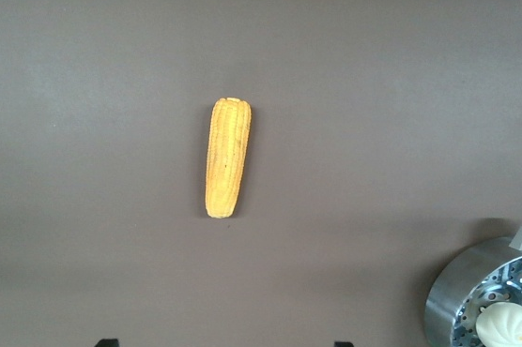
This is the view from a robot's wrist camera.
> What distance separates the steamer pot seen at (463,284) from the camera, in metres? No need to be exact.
0.49 metres
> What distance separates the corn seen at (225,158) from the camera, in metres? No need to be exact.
0.46 metres
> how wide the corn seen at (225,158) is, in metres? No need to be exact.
0.05 metres
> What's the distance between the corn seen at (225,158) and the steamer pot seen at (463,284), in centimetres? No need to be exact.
36 centimetres
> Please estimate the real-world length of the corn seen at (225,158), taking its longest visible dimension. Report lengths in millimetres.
156 millimetres
